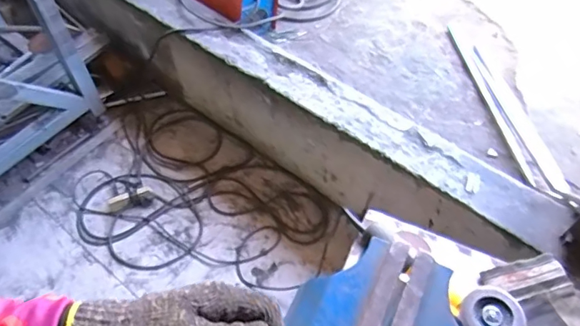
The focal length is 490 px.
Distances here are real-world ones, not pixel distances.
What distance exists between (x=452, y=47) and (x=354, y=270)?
1178 millimetres

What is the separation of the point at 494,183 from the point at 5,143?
54.96 inches

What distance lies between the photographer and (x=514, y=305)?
0.73 metres

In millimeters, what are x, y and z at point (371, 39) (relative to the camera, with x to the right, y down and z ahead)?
(264, -401, 1584)

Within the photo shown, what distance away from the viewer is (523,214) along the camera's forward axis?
109.8cm

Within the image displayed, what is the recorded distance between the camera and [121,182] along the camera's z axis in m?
1.58

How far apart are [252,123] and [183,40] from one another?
0.33 meters

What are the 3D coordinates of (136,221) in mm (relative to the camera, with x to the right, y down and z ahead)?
(-478, 183, 1510)

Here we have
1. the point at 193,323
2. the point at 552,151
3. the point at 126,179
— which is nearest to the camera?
the point at 193,323

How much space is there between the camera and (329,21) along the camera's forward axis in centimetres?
162.4

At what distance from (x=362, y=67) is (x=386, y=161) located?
427 millimetres

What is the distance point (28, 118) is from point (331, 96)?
0.97 m

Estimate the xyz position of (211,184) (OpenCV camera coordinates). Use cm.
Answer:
(-25.6, 6.9, 159.0)

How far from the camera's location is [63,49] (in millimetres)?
1437

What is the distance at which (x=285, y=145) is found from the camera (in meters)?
1.51

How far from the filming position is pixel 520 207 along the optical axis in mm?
1108

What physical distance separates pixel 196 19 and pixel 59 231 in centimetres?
78.3

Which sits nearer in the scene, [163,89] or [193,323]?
[193,323]

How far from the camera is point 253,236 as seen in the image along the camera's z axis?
149.2cm

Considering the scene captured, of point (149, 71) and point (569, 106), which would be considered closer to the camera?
point (569, 106)

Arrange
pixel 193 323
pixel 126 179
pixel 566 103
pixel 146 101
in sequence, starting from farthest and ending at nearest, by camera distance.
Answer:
pixel 146 101
pixel 126 179
pixel 566 103
pixel 193 323

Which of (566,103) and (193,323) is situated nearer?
(193,323)

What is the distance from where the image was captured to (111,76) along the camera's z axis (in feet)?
5.65
